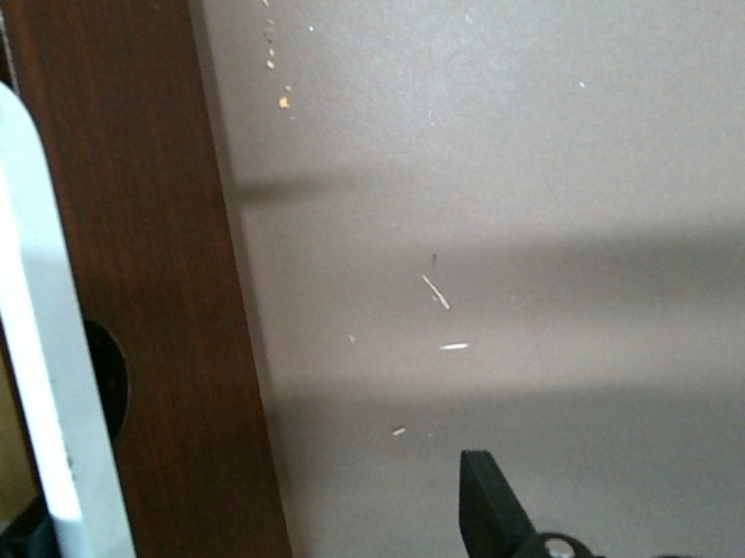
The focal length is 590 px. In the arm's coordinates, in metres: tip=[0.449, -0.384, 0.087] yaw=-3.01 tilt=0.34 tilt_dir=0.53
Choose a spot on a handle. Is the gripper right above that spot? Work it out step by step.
Handle: at (18, 297)
Spot straight below the gripper: (369, 338)
Offset right in the image ≈ -0.028 m
Offset up in the image ≈ 0.064 m
Image right, in the arm's axes = (cos(yaw), sin(yaw)) = (cos(-3.01), sin(-3.01)) = (-0.991, -0.131)
Image up, in the arm's axes = (-sin(yaw), cos(yaw)) = (0.131, -0.991)
Move = offset right × image right + offset up × image up = -0.028 × (-0.991, -0.131) + 0.064 × (0.131, -0.991) = (0.036, -0.060) m
Goal = tip + move = (0.449, -0.384) + (0.036, -0.060) = (0.485, -0.444) m
Distance to move = √(0.036² + (-0.060)²) = 0.070 m
Lined up (within 0.02 m)? 0.070 ≥ 0.02, so no
